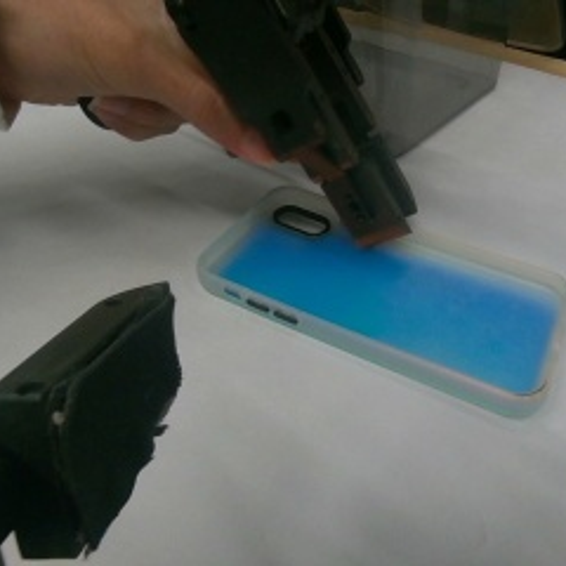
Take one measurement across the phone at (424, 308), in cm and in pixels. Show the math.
Real size ≈ 15.4 cm
Edge pixels: (218, 240), (553, 352)
Apparent size = √((553 - 218)² + (352 - 240)²) = 353 px
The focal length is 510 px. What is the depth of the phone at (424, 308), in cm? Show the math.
Depth = focal length × real size / apparent size = 510 × 15.4 / 353 = 22.2 cm
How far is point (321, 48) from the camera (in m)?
0.208
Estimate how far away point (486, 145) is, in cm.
31.6
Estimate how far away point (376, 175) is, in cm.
20.8
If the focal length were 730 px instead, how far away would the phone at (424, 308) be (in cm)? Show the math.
Depth = focal length × real size / apparent size = 730 × 15.4 / 353 = 31.8 cm
